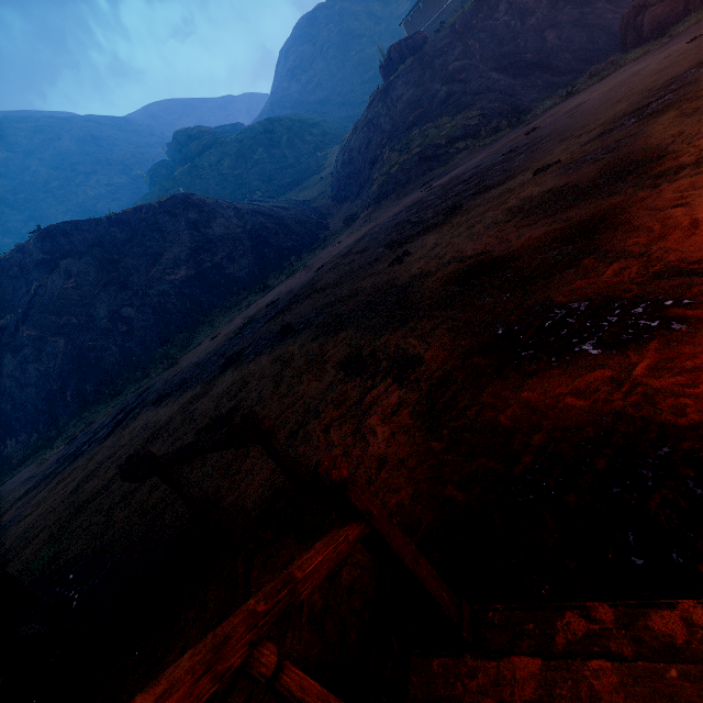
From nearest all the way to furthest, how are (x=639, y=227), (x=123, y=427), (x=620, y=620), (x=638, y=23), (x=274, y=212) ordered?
(x=620, y=620)
(x=639, y=227)
(x=123, y=427)
(x=638, y=23)
(x=274, y=212)

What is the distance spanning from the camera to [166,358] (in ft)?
65.2

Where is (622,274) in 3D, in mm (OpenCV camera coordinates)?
(2410, -689, 3129)

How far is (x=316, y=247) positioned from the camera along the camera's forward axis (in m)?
26.9

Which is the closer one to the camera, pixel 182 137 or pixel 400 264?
pixel 400 264

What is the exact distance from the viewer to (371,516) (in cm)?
117

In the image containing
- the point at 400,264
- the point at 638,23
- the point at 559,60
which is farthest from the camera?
the point at 559,60

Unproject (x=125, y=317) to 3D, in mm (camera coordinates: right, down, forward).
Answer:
(-14550, -2159, 22656)

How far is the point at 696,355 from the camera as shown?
2.08 meters

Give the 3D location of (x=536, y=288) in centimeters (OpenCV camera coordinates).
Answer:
(196, -67, 373)

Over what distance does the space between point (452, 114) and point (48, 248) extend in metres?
32.0

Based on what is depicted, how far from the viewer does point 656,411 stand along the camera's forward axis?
6.35 ft

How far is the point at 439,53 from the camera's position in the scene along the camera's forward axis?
2616cm

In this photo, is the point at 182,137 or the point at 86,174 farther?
the point at 86,174

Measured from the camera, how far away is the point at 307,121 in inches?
2370

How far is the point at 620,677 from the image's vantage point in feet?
3.37

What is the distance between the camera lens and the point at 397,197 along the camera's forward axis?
2155 centimetres

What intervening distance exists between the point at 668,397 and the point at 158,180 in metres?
76.9

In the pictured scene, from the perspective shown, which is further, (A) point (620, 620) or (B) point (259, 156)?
(B) point (259, 156)

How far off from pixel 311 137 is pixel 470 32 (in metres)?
38.3

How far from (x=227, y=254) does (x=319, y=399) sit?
2418 cm

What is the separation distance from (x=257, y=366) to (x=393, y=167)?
20.8 m

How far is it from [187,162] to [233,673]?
74.6 metres
